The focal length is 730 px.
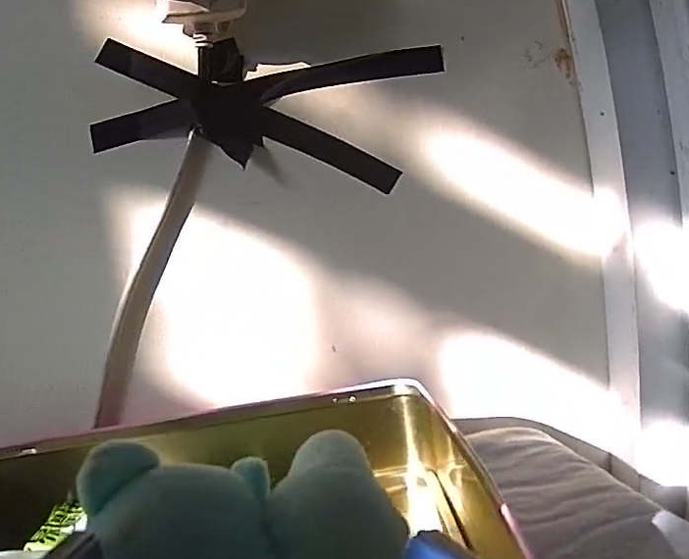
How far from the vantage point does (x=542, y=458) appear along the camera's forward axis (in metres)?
0.44

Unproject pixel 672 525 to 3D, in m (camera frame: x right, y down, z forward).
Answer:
(0.170, 0.118, 0.329)

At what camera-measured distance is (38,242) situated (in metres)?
0.44

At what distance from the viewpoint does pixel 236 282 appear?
46.9cm

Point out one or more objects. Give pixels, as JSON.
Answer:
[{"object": "gold tin", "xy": [450, 476]}]

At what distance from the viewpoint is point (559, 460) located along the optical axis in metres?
0.44

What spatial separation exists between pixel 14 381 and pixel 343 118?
27.8cm

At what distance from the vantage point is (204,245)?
46.3 centimetres

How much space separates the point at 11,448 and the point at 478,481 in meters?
0.31

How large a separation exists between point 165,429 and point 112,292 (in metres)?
0.10

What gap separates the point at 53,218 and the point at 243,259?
12.6 centimetres

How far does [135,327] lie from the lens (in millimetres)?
457

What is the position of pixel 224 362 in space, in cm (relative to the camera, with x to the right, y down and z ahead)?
(-7.8, 5.4, 47.1)

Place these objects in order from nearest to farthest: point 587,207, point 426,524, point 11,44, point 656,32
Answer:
point 426,524 → point 11,44 → point 656,32 → point 587,207

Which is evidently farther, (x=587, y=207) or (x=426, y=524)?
(x=587, y=207)

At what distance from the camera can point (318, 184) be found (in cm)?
47.5

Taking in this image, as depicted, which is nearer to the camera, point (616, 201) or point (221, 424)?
point (221, 424)

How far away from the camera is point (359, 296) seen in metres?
0.49
